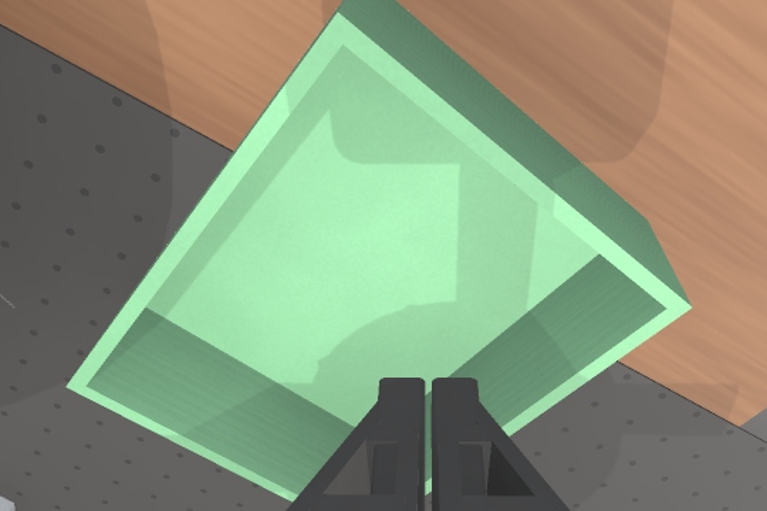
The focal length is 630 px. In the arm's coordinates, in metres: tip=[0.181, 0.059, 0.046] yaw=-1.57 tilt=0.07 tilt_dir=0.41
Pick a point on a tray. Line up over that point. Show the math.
Tray: at (378, 263)
Spot straight below the gripper: (433, 275)
Gap right in the picture ≈ -0.013 m
Gap up in the picture ≈ 0.003 m
Picture right, in the arm's axes = (cos(yaw), sin(yaw)) = (cos(-1.57), sin(-1.57)) = (0.001, -1.000)
Picture up, in the arm's axes = (-sin(yaw), cos(yaw)) = (1.000, 0.001)
Move = gap right * picture right + gap up * picture up = -0.013 * (0.001, -1.000) + 0.003 * (1.000, 0.001) = (0.003, 0.013) m
Goal = tip + move = (0.181, 0.059) + (0.003, 0.013) = (0.184, 0.072) m
Distance to move = sqrt(0.003^2 + 0.013^2) = 0.013 m
Lined up already (within 0.02 m)? 0.013 < 0.02, so yes
